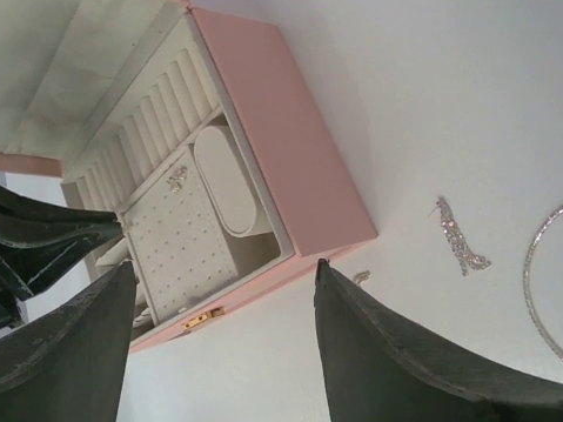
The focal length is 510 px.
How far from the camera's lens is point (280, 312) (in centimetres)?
39.9

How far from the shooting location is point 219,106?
1.027 feet

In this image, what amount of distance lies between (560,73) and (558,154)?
3.9 cm

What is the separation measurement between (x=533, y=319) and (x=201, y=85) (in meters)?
0.236

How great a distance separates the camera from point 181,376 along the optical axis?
1.637 ft

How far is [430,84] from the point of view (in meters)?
0.301

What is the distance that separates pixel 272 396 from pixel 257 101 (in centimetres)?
24.2

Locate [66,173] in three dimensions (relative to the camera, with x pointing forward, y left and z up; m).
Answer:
(0.444, 0.196, 0.034)

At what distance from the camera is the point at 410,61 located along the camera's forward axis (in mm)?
308

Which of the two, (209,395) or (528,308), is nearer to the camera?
(528,308)

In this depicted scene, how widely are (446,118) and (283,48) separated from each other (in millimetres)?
128

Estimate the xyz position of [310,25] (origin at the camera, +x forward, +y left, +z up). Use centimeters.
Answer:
(35.2, -1.9, 12.7)

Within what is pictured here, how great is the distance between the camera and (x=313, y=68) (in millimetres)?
355

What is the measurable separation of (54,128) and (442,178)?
30.7 centimetres

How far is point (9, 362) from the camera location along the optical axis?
0.074 m

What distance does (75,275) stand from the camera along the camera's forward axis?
2.072 ft

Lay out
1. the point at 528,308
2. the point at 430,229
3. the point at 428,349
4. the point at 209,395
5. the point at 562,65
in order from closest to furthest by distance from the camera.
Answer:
the point at 428,349 < the point at 562,65 < the point at 528,308 < the point at 430,229 < the point at 209,395

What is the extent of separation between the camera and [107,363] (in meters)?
0.110

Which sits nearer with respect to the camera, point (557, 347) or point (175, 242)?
point (557, 347)

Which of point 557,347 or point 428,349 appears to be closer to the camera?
point 428,349

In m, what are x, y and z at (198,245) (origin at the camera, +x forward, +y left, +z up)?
(0.339, 0.057, -0.023)

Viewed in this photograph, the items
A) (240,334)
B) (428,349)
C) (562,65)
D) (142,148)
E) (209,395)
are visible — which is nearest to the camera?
(428,349)
